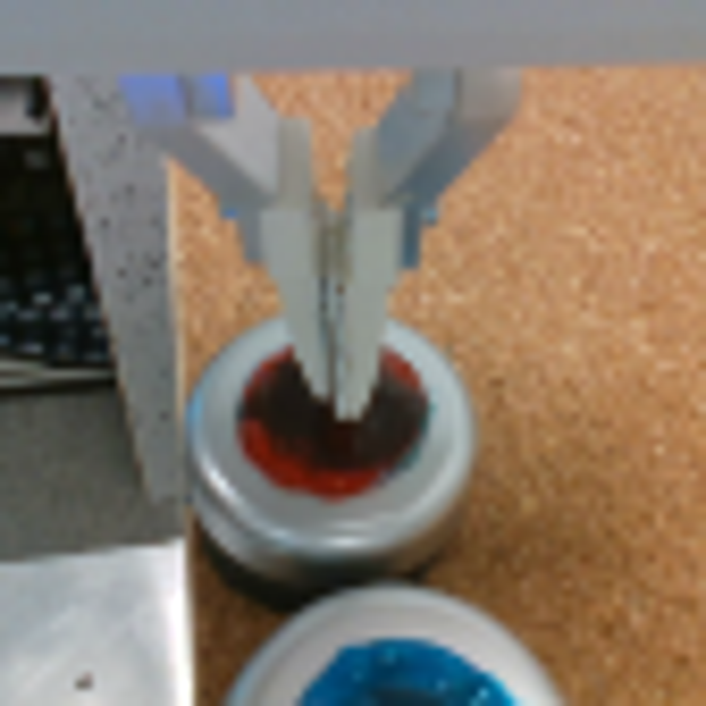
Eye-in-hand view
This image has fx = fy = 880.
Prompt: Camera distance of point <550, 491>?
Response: 22.6 cm

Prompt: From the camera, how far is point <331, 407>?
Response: 18.6 cm

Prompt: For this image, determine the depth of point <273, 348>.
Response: 20.3 cm

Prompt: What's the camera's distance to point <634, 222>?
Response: 28.8 cm

